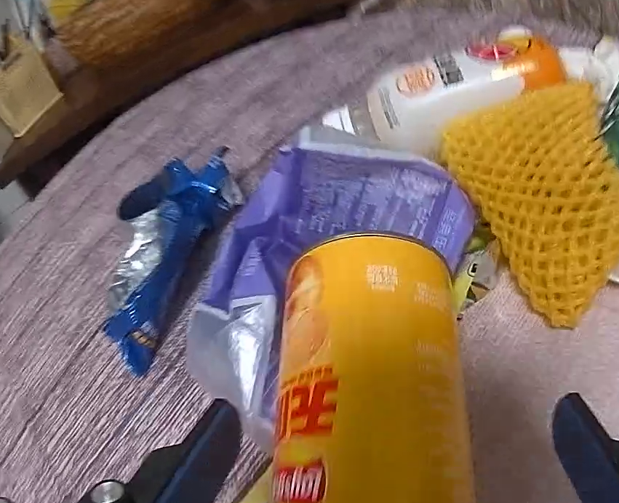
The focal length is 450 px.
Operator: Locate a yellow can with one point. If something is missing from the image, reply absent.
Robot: x=374, y=411
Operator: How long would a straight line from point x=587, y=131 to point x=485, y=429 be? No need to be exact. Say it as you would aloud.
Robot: Five inches
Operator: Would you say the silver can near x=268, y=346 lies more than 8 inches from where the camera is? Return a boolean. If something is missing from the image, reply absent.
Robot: absent
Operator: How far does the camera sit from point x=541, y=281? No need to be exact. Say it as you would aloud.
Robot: Seven inches
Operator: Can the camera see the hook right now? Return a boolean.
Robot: False
